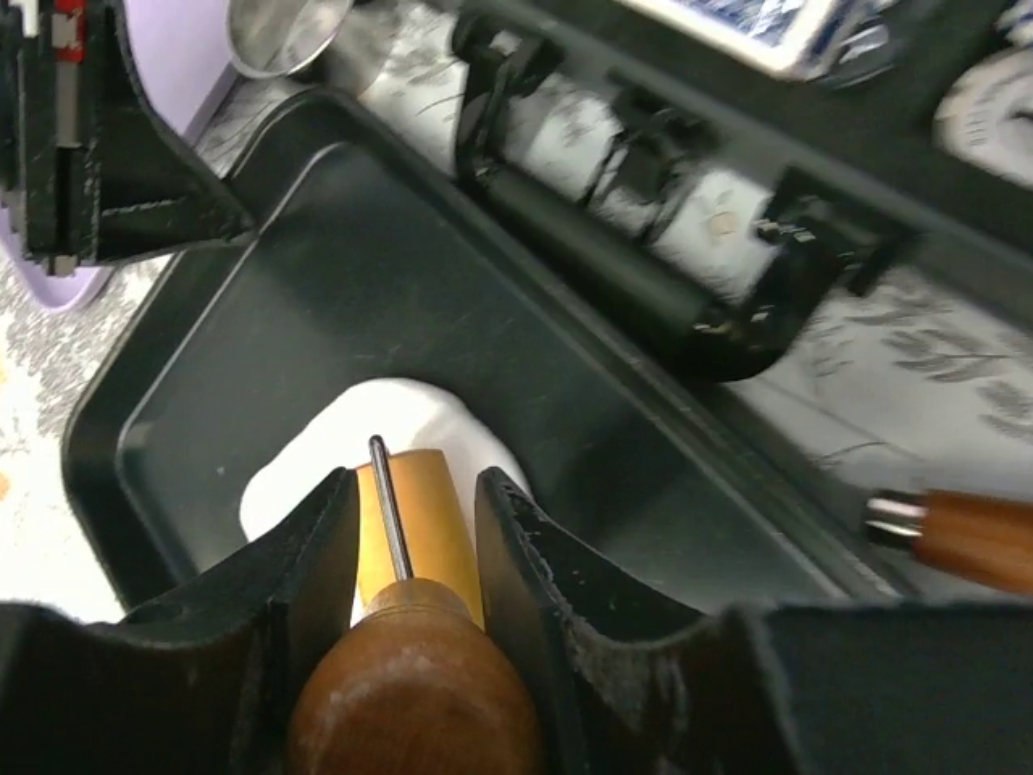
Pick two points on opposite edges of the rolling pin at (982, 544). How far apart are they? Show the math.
Actual size ≈ 2.2 cm
Endpoints: (977, 582), (990, 497)
Apparent size = sqrt((990 - 977)^2 + (582 - 497)^2) = 86 px
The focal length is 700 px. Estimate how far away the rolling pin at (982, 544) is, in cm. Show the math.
Distance from the camera = focal length * actual size / apparent size = 700 * 2.2 / 86 = 17.9 cm
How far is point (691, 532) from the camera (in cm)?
22.3
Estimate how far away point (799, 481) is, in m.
0.215
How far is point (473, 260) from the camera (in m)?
0.274
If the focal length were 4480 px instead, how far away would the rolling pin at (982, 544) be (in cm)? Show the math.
Distance from the camera = focal length * actual size / apparent size = 4480 * 2.2 / 86 = 114.6 cm
